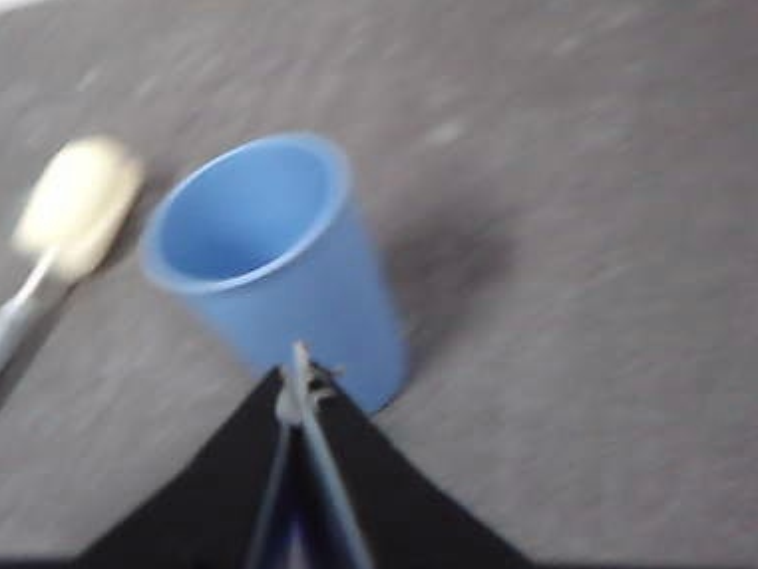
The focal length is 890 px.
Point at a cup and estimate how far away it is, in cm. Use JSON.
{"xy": [257, 239], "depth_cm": 39.0}
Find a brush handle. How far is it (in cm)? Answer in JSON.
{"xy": [14, 317], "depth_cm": 50.7}
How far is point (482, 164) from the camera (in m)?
0.461
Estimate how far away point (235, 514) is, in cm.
8.7
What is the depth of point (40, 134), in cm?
69.3
